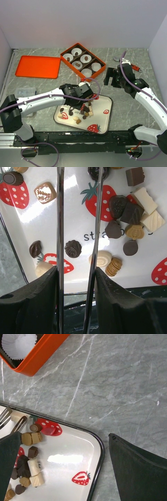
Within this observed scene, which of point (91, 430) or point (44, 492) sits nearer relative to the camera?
point (91, 430)

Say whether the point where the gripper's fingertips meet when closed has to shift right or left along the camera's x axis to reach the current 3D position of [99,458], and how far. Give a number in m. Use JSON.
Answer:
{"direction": "right", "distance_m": 0.052}

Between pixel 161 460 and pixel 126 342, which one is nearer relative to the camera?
pixel 161 460

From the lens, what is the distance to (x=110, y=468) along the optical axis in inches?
12.50

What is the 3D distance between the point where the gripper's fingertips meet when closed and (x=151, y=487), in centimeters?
9.1

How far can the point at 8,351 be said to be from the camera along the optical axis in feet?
1.018

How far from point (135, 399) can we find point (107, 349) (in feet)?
0.371

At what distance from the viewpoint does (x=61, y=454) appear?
330mm

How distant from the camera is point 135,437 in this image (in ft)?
1.000

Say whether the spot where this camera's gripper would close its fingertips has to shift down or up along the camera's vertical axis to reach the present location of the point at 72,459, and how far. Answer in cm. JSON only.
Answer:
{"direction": "down", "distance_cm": 7.3}

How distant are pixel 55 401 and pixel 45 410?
31 millimetres

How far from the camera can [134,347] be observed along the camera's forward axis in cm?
29.4

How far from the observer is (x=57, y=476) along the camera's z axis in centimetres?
33.6

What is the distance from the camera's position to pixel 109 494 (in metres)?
0.322

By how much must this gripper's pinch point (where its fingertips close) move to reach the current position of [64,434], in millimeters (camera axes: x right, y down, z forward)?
(-20, 19, 177)

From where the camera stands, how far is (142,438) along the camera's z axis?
0.303 m

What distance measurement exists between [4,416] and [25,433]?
0.070 metres

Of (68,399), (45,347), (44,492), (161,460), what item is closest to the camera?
(161,460)

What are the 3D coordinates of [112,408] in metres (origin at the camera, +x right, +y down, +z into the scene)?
(0.057, -0.017, 0.309)

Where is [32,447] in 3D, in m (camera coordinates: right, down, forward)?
(-0.115, 0.067, 0.333)

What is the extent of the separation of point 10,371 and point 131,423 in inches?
11.59

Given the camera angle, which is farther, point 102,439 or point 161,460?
point 102,439

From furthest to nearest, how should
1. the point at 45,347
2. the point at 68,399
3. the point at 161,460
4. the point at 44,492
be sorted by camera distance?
the point at 44,492 > the point at 68,399 > the point at 45,347 > the point at 161,460

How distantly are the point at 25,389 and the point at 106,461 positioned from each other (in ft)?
0.786

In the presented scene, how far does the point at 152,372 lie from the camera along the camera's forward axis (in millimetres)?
292

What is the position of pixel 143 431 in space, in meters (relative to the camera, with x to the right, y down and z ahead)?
(0.115, 0.026, 0.302)

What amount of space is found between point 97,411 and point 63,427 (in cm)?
7.9
